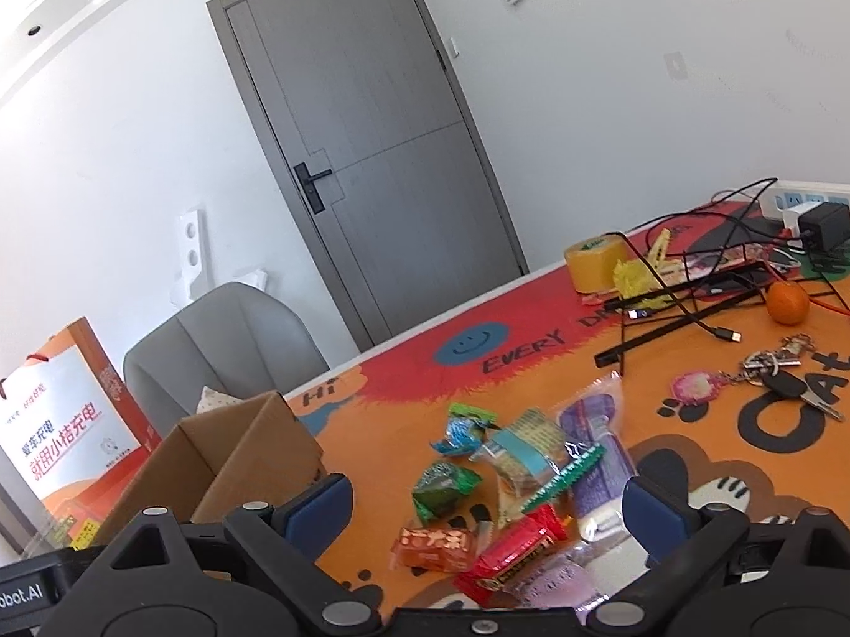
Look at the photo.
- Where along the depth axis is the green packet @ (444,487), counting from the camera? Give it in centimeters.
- 30.9 cm
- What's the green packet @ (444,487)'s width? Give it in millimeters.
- 45 mm
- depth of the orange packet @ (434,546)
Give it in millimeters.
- 274 mm
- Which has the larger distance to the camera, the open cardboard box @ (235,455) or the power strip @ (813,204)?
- the power strip
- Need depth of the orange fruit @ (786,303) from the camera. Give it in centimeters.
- 34.8 cm
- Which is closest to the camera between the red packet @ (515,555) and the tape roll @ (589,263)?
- the red packet
